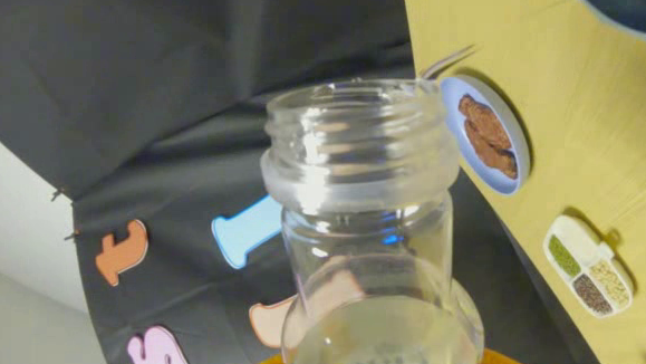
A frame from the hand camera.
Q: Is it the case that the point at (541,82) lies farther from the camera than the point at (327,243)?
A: Yes
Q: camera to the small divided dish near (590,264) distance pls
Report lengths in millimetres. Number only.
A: 347
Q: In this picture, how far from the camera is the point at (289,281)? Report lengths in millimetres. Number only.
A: 870
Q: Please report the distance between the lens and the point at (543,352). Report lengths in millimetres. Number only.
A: 578
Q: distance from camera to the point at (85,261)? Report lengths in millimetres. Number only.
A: 1305
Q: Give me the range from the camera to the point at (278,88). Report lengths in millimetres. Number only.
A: 1235
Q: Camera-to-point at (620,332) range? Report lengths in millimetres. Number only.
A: 330
